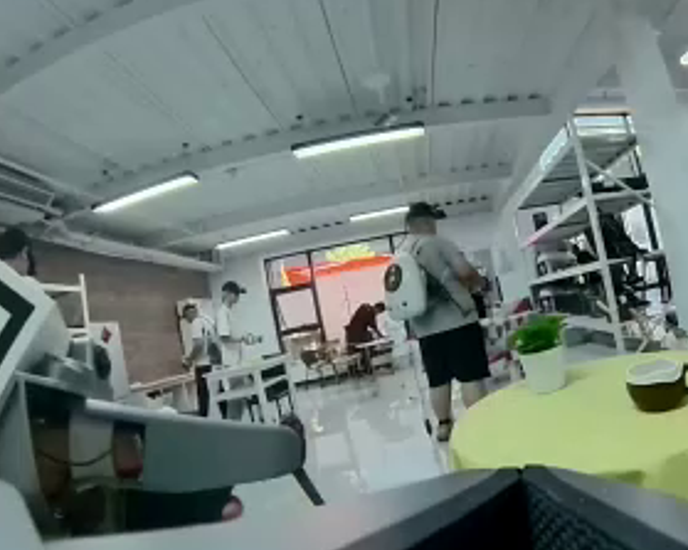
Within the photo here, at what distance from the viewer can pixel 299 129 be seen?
3.763 meters

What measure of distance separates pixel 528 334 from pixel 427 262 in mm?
1570

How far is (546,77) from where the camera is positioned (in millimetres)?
2840

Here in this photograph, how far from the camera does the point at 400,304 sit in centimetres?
231.2

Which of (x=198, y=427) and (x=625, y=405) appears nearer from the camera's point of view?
(x=198, y=427)

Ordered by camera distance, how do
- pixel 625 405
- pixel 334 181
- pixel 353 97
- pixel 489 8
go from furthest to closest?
pixel 334 181, pixel 353 97, pixel 489 8, pixel 625 405

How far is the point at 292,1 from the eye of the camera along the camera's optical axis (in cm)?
211.5

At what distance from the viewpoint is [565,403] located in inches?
23.37

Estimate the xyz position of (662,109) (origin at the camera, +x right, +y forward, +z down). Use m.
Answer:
(1.778, 1.545, -1.065)

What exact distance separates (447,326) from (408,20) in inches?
80.90

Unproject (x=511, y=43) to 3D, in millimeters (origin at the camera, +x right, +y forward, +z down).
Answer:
(1130, 2430, -1844)

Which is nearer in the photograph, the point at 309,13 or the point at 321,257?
the point at 309,13

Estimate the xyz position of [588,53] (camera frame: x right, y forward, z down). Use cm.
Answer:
(171.7, 221.8, -181.9)

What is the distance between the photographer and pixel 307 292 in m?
5.572

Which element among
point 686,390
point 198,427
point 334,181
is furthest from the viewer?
point 334,181

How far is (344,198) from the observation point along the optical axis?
17.362 feet

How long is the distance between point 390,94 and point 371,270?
2.587 metres

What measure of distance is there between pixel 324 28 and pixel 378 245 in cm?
324.1

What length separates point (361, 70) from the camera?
2858 mm

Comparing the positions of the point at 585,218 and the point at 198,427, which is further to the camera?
the point at 585,218

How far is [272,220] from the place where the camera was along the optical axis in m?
5.602

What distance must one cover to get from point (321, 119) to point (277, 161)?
0.976 meters

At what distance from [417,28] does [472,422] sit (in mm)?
2627
